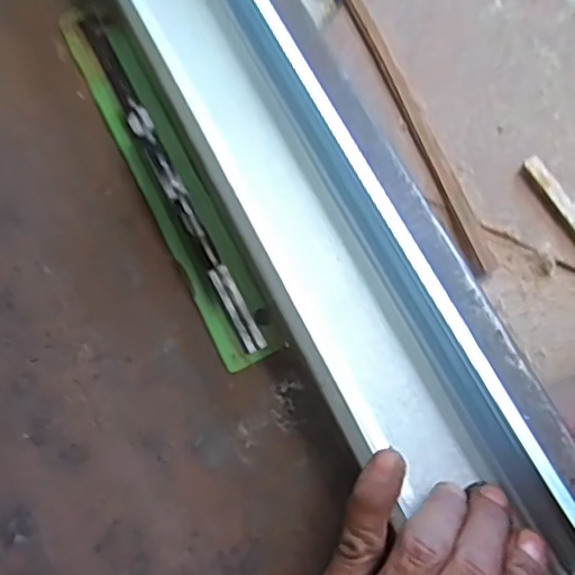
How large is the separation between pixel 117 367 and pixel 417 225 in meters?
0.169

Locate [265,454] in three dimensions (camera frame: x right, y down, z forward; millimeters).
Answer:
(-11, 79, 316)

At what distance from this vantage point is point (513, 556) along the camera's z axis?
10.69 inches

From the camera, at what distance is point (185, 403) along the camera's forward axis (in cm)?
32.5

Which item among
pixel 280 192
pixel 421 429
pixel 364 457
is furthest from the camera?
pixel 280 192

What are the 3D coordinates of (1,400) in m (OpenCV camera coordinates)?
(-0.142, 0.056, 0.330)

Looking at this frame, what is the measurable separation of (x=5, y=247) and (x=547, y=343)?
43.1 centimetres

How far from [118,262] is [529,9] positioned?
1.629 feet

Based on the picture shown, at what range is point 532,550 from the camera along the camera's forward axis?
0.275 meters

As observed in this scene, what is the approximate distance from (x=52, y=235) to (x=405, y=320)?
190 millimetres

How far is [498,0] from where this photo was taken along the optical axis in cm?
63.9

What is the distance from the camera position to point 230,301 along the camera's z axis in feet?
1.107

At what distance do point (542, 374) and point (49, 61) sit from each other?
0.445 metres

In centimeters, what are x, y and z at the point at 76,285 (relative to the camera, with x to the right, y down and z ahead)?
(-10.9, -0.1, 34.5)

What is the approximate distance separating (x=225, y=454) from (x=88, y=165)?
0.172 m

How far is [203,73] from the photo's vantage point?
0.365 metres

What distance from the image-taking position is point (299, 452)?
31.6 cm

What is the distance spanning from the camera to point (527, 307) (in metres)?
0.571

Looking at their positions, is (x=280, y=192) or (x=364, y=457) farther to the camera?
(x=280, y=192)

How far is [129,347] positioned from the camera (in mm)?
335

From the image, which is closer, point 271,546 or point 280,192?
point 271,546

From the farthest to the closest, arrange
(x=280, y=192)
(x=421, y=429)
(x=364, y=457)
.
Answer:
(x=280, y=192), (x=421, y=429), (x=364, y=457)
